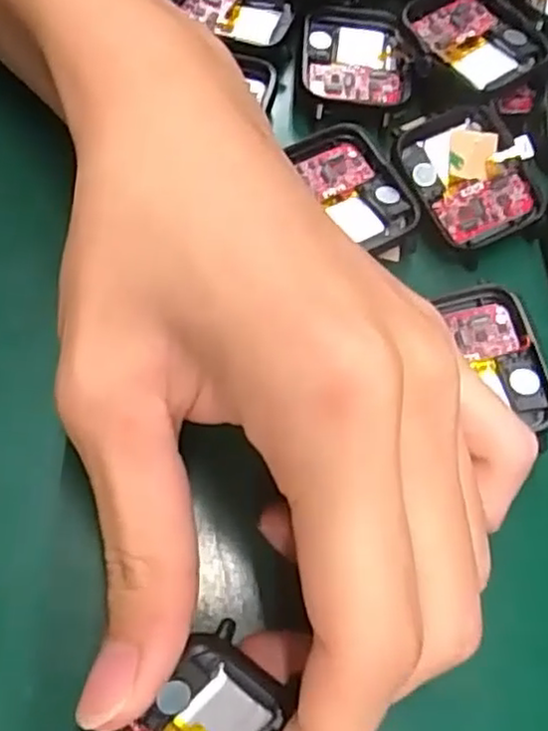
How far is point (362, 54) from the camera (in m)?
0.228
